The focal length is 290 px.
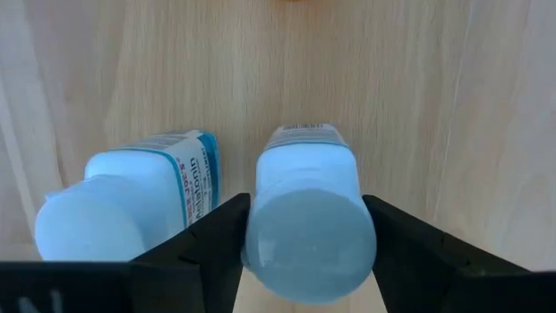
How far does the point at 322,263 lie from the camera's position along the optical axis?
0.272ft

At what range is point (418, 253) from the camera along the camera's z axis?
66 mm

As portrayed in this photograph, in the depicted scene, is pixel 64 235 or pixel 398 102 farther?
pixel 398 102

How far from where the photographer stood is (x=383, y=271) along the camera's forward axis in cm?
8.4

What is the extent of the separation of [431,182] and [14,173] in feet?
1.036

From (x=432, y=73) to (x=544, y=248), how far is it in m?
0.174

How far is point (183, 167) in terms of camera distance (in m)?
0.121

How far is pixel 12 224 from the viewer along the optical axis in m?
0.256

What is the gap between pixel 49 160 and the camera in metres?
0.234

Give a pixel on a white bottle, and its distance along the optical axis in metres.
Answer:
(309, 201), 0.081 metres

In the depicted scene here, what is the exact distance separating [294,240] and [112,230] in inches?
2.24

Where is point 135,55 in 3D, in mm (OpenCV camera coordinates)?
(-78, -55, 158)

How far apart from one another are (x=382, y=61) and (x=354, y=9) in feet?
0.094

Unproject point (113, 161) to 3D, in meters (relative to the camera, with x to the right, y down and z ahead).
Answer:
(-0.061, 0.002, 0.108)

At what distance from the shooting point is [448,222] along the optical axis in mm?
212

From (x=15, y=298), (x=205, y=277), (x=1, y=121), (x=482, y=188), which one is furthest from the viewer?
(x=1, y=121)

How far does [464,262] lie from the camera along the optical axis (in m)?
0.058
